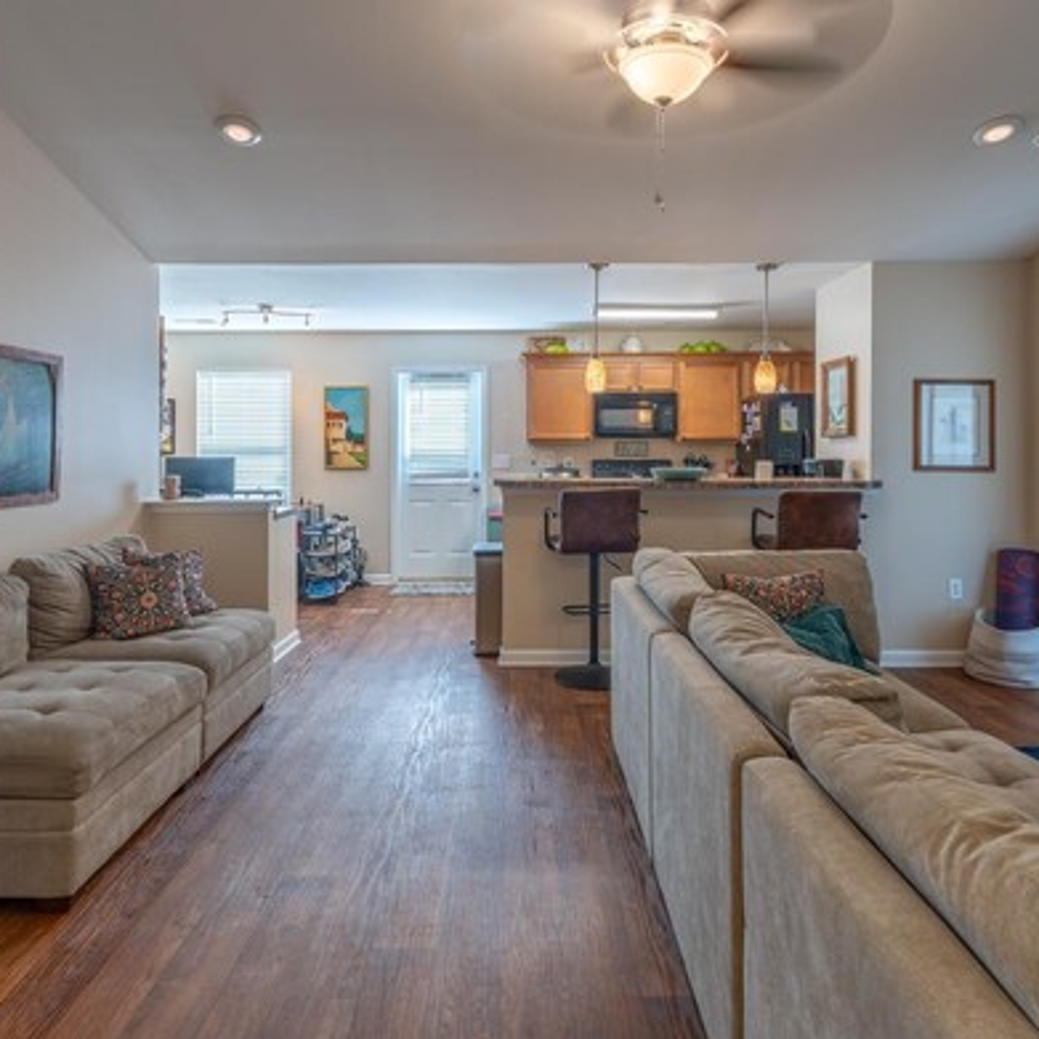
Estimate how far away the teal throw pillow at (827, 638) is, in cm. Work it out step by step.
Opposite edges: (830, 604), (869, 673)
Actual span ≈ 29.1 cm
Apparent span = √((869 − 830)² + (673 − 604)²) = 79 px
Focal length ≈ 770 px
Depth = focal length × actual span ÷ apparent span = 770 × 29.1 ÷ 79 = 283.6 cm
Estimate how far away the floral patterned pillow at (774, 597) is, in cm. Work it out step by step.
Opposite edges: (724, 587), (824, 584)
Actual span ≈ 39.0 cm
Apparent span = √((824 − 724)² + (587 − 584)²) = 100 px
Depth = focal length × actual span ÷ apparent span = 770 × 39.0 ÷ 100 = 300.3 cm
